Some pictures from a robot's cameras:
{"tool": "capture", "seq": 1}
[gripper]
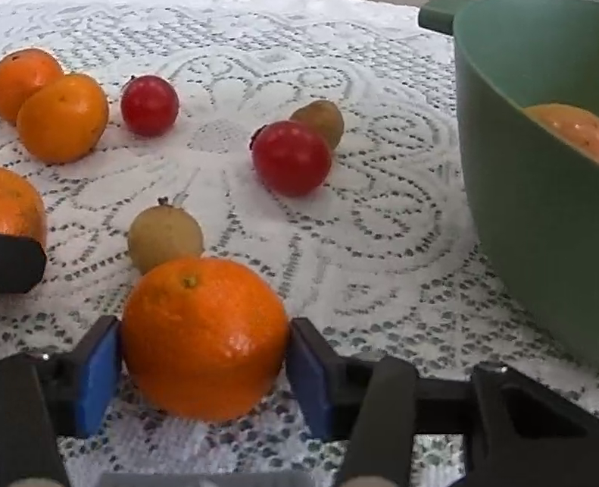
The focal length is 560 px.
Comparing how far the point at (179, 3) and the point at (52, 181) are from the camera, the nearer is the point at (52, 181).
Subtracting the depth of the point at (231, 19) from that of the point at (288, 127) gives -7.3 in.
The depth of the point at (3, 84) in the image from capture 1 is 10.0 in.
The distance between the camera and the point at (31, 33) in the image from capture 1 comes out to 15.4 in.
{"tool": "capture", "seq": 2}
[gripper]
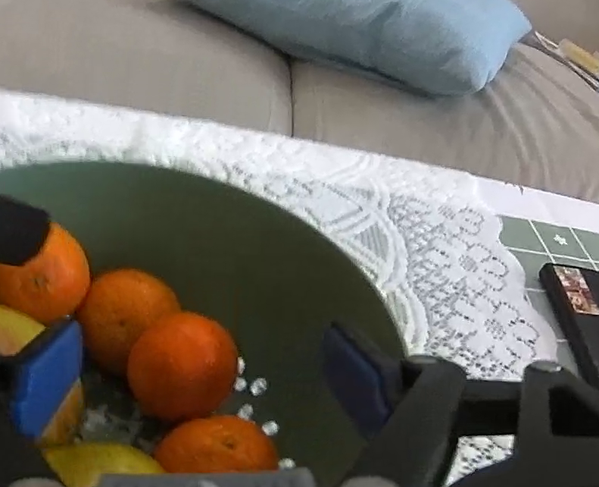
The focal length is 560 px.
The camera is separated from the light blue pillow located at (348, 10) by 23.8 in.
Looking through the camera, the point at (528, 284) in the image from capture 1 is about 6.7 in away.
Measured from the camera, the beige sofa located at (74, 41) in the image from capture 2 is 22.2 in away.
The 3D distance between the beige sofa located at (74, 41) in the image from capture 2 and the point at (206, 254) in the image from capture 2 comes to 17.2 in.
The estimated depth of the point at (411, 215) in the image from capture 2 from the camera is 16.9 in.
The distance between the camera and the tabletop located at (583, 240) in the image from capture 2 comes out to 18.4 in.
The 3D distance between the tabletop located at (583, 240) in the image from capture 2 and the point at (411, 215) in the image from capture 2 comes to 7.0 in.
